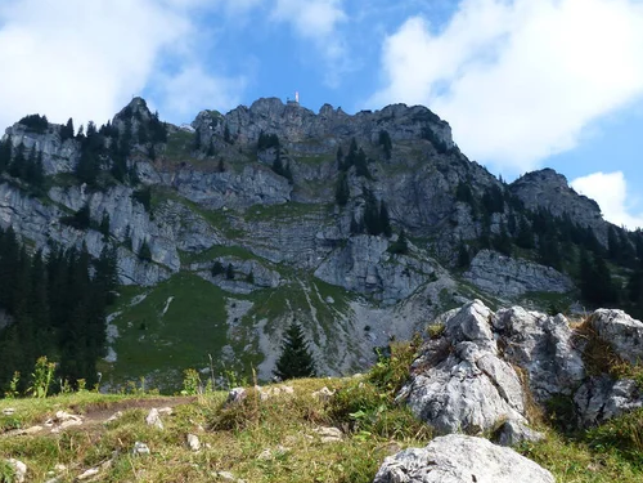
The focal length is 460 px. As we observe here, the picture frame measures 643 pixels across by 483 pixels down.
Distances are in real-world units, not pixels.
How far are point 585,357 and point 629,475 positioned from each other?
307 cm

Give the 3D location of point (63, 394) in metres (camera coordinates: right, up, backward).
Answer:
(-8.92, -5.30, -15.46)

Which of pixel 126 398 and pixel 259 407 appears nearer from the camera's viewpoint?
pixel 259 407

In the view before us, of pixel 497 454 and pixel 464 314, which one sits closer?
pixel 497 454

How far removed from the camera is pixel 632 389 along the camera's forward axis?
27.0ft

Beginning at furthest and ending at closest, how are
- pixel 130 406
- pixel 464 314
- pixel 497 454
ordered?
pixel 130 406, pixel 464 314, pixel 497 454

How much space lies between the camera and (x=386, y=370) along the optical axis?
33.8ft

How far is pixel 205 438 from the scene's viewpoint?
838 cm

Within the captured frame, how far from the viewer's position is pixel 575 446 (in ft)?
25.2

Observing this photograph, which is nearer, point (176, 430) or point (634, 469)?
point (634, 469)

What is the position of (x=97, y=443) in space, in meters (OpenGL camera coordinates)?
(-4.19, -3.77, -8.35)

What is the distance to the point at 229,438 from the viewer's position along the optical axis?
27.7ft

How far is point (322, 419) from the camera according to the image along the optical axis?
9184 mm

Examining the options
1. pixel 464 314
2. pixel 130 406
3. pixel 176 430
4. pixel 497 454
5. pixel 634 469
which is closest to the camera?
pixel 497 454

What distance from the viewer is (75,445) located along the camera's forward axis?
27.8 ft

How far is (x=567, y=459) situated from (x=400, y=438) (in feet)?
8.06

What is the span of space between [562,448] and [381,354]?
14.8 ft

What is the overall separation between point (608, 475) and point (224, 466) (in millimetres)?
5456

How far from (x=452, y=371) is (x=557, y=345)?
2388mm

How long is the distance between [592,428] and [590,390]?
91 cm

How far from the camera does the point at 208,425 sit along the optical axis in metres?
9.21

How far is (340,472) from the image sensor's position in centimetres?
624

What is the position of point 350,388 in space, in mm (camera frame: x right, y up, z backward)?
(608, -3147, -9894)
